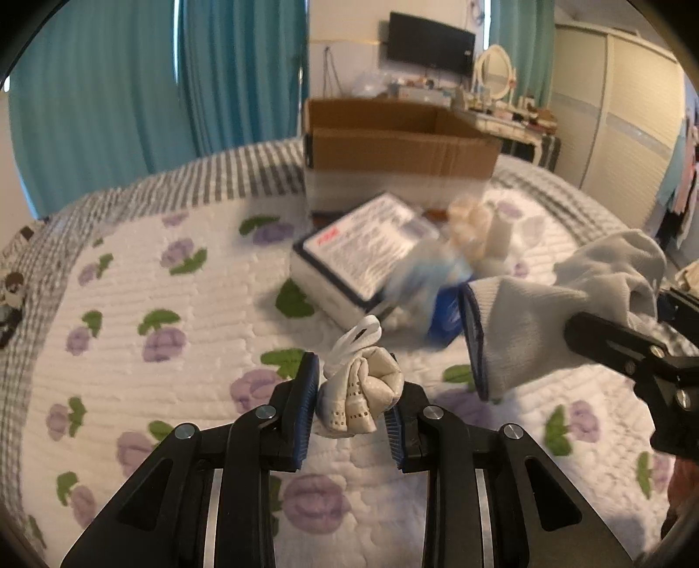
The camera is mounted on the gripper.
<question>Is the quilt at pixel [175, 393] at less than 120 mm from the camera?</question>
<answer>no</answer>
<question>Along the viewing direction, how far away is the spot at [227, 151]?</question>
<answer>approximately 434 mm</answer>
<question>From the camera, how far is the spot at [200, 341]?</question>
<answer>approximately 199 mm</answer>
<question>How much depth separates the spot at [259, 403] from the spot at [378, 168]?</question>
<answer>approximately 69 mm</answer>
